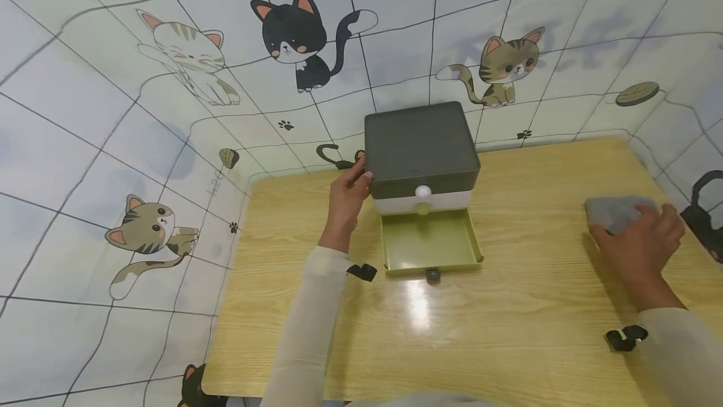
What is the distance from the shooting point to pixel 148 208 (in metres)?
0.476

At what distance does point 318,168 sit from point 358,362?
1.772 feet

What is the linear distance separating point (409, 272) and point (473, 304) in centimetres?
13.8

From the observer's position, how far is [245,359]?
1.863 feet

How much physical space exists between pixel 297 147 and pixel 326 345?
506 millimetres

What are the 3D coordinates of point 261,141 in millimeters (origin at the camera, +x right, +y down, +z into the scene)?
(-235, -174, 662)

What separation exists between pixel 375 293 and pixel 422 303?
0.324 feet

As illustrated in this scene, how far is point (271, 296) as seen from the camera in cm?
63.0

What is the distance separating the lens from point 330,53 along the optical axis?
0.471 meters

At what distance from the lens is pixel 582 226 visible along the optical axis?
0.563 metres

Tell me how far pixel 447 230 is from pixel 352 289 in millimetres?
266

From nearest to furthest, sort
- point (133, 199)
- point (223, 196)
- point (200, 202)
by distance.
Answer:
point (133, 199)
point (200, 202)
point (223, 196)

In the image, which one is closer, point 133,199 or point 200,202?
point 133,199

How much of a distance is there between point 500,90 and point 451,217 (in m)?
0.320

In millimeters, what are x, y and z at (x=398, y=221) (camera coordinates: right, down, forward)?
(101, 47, 663)

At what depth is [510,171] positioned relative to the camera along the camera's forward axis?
25.72 inches

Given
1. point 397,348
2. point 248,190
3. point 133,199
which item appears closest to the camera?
point 133,199

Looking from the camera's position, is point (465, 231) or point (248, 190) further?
point (248, 190)

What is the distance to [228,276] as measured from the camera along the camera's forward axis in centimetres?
66.1

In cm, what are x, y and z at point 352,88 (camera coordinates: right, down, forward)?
(-0.9, -25.7, 53.7)

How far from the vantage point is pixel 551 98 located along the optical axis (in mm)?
587

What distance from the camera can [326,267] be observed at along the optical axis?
42.4cm

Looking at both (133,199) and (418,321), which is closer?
(133,199)
